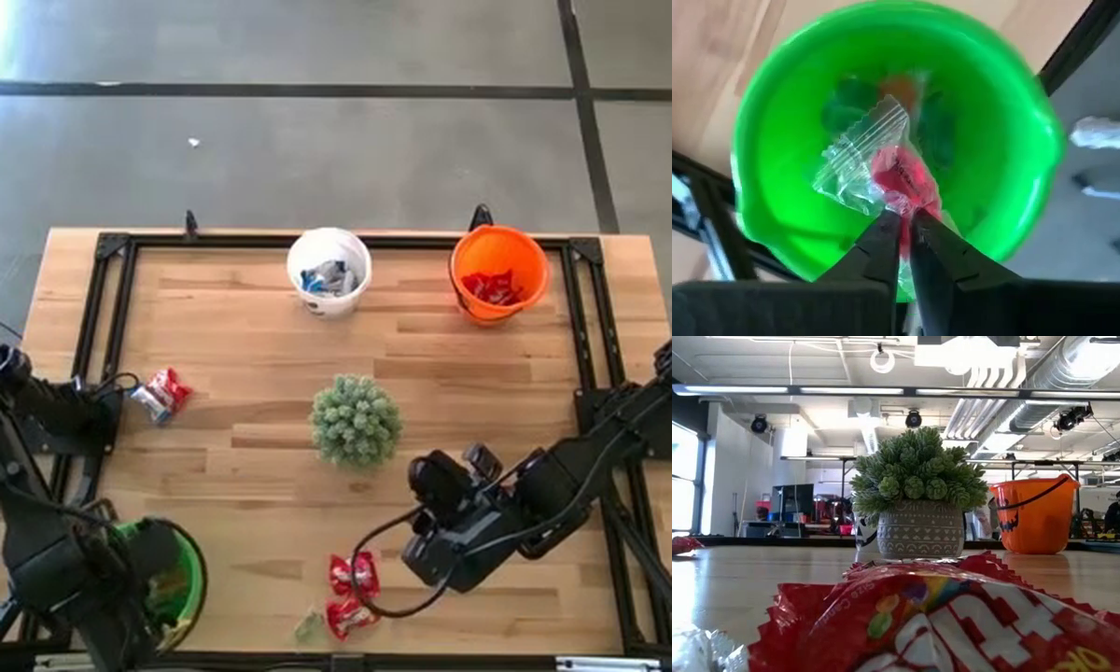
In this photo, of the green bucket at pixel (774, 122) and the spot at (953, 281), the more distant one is the green bucket at pixel (774, 122).
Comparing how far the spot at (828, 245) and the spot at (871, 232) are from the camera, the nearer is the spot at (871, 232).
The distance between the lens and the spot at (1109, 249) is 138 cm.
